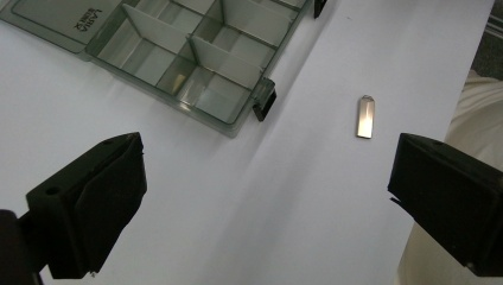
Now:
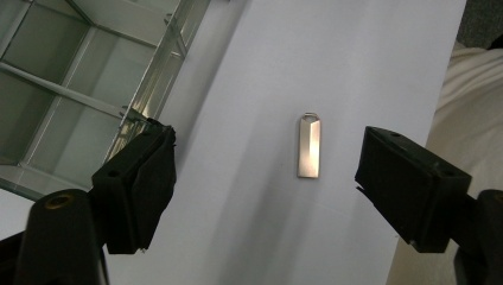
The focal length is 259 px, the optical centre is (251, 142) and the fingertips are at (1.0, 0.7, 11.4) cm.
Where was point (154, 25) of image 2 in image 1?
[277, 26]
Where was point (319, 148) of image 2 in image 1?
[372, 119]
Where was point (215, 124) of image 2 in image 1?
[301, 96]
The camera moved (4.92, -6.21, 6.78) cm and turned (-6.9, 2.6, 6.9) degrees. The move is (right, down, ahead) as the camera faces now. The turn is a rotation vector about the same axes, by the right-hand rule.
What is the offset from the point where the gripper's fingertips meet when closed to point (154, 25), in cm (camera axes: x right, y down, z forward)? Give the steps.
In image 1: (277, 26)
Lens distortion: small
With the camera's turn undone = (277, 26) rotated by (6.9, -2.6, -6.9) degrees = (250, -15)
Disparity in x = 250 - 154 = 96 px
Pixels from centre = 250 - 251 = -1 px
Depth = (focal length * move right - pixels from centre * move ahead) / disparity = (259 * 4.92 - (-1) * 6.78) / 96 = (1274.28 - (-6.78)) / 96 = 1281.06 / 96 = 13.3 cm
Right of the camera = (x - centre x) * depth / focal length = (154 - 251) * 13.3 / 259 = -5.0 cm
Down from the camera = (y - centre y) * depth / focal length = (25 - 142) * 13.3 / 259 = -6.0 cm
Offset = (right, down, depth) - fingertips = (-5.0, -6.0, 13.3) - (1.0, 0.7, 11.4) = (-6.0, -6.7, 1.9) cm
Would the fingertips close on that exact spot? no
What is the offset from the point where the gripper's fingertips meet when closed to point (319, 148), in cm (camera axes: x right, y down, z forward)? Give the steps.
In image 1: (372, 119)
Lens distortion: small
With the camera's turn undone = (372, 119) rotated by (6.9, -2.6, -6.9) degrees = (355, 74)
Disparity in y = 74 - 148 = -74 px
Pixels from centre = 74 - 142 = -68 px
Depth = (focal length * move down - pixels from centre * move ahead) / disparity = (259 * (-6.21) - (-68) * 6.78) / (-74) = (-1608.39 - (-461.04)) / (-74) = -1147.35 / (-74) = 15.5 cm
Right of the camera = (x - centre x) * depth / focal length = (319 - 251) * 15.5 / 259 = 4.1 cm
Down from the camera = (y - centre y) * depth / focal length = (148 - 142) * 15.5 / 259 = 0.4 cm
Offset = (right, down, depth) - fingertips = (4.1, 0.4, 15.5) - (1.0, 0.7, 11.4) = (3.1, -0.3, 4.1) cm
Would the fingertips close on that exact spot? no
